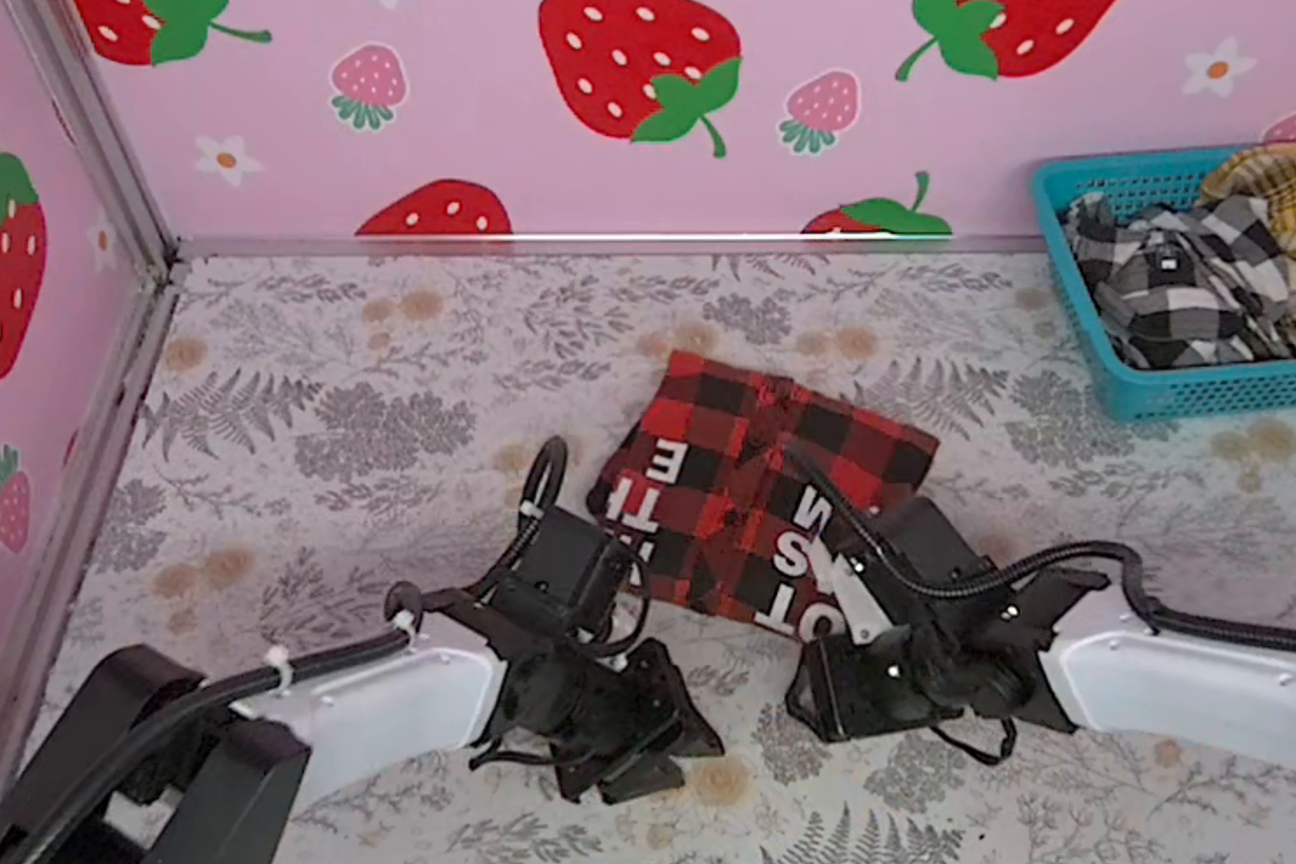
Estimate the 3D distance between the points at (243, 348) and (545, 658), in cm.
59.3
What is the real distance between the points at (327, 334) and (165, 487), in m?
0.197
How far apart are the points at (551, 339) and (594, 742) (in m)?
0.467
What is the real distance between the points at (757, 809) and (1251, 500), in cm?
48.9
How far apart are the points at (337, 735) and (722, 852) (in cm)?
41.0
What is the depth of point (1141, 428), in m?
1.097
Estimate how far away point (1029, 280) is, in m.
1.210
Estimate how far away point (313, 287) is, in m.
1.205
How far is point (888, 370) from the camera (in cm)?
114.3
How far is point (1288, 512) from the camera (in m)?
1.049
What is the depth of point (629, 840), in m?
0.876
